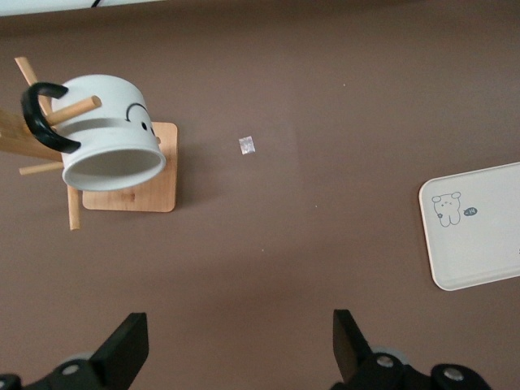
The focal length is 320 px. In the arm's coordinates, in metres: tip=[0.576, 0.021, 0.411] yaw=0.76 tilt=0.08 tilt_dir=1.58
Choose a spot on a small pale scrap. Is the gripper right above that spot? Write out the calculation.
Small pale scrap: pixel (246, 142)
Where the gripper would land: (245, 225)
Offset right in the picture ≈ 0.005 m
Offset up in the picture ≈ 0.154 m
Picture right, in the arm's axes = (cos(yaw), sin(yaw)) = (cos(0.76), sin(0.76)) = (0.725, 0.689)
Picture up, in the arm's axes = (-sin(yaw), cos(yaw)) = (-0.689, 0.725)
Move = offset right × picture right + offset up × picture up = 0.005 × (0.725, 0.689) + 0.154 × (-0.689, 0.725) = (-0.102, 0.115) m
New position = tip + move = (0.576, 0.021) + (-0.102, 0.115) = (0.474, 0.136) m
Distance to move = √((-0.102)² + 0.115²) = 0.154 m
Lined up (within 0.02 m)? 0.154 ≥ 0.02, so no
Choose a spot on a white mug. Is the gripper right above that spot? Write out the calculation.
White mug: pixel (107, 145)
Where the gripper would land: (245, 225)
Offset right in the picture ≈ -0.119 m
Offset up in the picture ≈ 0.108 m
Picture right, in the arm's axes = (cos(yaw), sin(yaw)) = (cos(0.76), sin(0.76)) = (0.725, 0.689)
Picture up, in the arm's axes = (-sin(yaw), cos(yaw)) = (-0.689, 0.725)
Move = offset right × picture right + offset up × picture up = -0.119 × (0.725, 0.689) + 0.108 × (-0.689, 0.725) = (-0.161, -0.004) m
New position = tip + move = (0.576, 0.021) + (-0.161, -0.004) = (0.415, 0.017) m
Distance to move = √((-0.161)² + (-0.004)²) = 0.161 m
Lined up (within 0.02 m)? 0.161 ≥ 0.02, so no
